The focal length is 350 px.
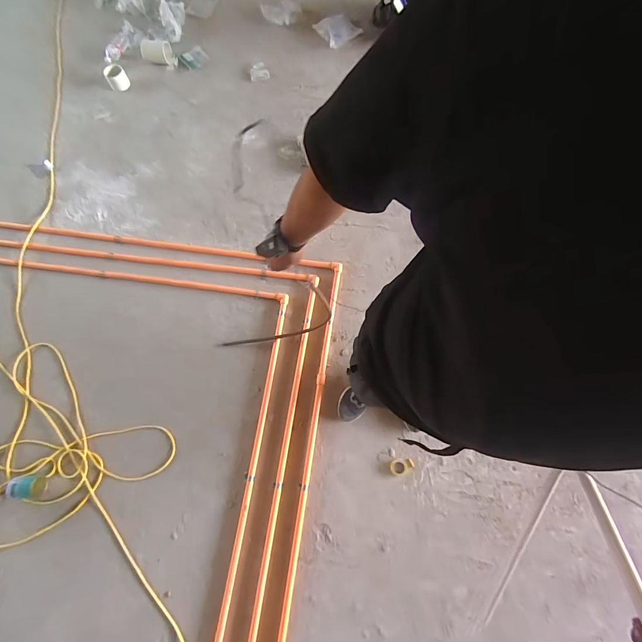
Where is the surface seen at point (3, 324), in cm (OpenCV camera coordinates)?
(-144.1, 1.7, 157.3)

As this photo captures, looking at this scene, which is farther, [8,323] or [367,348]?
[8,323]

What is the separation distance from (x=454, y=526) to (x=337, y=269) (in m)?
1.152

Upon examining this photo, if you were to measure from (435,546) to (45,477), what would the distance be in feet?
5.005

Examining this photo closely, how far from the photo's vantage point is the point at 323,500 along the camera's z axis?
1344mm

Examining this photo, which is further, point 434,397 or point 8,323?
point 8,323

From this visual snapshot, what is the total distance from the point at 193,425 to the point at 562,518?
1483 millimetres

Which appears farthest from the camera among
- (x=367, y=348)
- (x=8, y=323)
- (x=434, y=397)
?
(x=8, y=323)

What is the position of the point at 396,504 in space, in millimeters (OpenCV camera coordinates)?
(293, 708, 1341)

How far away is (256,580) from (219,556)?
161 millimetres

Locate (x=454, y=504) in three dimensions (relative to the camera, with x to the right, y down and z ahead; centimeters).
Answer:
(51.0, 70.1, 132.7)

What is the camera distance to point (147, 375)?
4.886ft

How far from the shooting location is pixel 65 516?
1323 mm

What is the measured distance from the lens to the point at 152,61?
2.057m

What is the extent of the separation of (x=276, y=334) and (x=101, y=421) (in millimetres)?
807

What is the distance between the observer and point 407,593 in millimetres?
1251

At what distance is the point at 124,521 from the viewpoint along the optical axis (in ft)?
4.312

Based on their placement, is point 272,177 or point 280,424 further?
point 272,177

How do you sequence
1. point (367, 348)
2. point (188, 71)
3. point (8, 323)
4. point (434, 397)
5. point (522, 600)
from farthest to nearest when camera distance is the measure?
point (188, 71) → point (8, 323) → point (522, 600) → point (367, 348) → point (434, 397)

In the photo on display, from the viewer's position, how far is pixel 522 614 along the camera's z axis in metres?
1.193

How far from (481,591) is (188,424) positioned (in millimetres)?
1244

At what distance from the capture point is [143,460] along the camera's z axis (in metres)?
1.384

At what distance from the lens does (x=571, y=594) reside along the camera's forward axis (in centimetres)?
120.8
